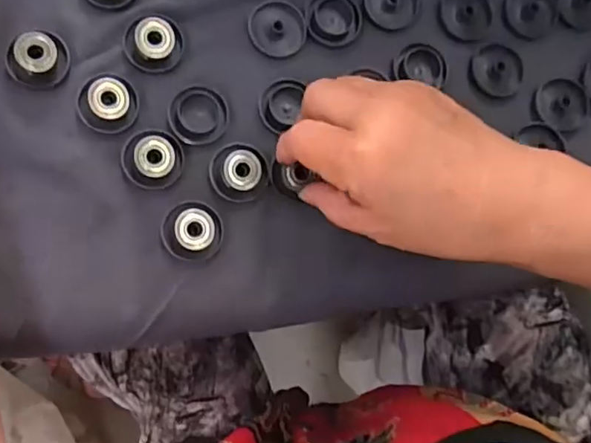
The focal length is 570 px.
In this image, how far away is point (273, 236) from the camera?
32.5cm

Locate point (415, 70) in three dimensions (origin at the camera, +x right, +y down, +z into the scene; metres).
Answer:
(0.070, -0.090, 0.358)

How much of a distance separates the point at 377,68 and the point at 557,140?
0.119 metres

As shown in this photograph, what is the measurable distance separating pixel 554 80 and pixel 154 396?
0.324 m

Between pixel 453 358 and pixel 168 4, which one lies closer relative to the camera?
pixel 168 4

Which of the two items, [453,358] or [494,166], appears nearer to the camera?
[494,166]

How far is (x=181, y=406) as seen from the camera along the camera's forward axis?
0.377m

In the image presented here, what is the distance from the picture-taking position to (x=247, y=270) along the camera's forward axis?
32.1 centimetres

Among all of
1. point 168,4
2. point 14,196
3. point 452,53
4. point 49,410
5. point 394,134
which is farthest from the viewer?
point 49,410

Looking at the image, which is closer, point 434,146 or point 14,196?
point 434,146

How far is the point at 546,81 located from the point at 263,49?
6.96 inches

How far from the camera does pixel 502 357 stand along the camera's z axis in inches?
17.43

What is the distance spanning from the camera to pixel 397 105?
10.32 inches

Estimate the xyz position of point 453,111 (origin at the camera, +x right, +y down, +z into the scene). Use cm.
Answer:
(7.0, -4.9, 27.1)

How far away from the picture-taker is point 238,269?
0.320 metres

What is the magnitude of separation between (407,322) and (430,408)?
0.544ft

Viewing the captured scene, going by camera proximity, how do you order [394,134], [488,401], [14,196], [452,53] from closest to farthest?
[394,134], [14,196], [452,53], [488,401]

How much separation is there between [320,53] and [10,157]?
18.6cm

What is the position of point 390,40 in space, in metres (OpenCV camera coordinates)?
(0.056, -0.109, 0.359)

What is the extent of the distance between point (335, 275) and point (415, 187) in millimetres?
96

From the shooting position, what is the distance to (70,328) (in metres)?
0.293

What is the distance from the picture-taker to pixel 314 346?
2.705ft

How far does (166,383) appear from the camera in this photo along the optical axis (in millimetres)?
371
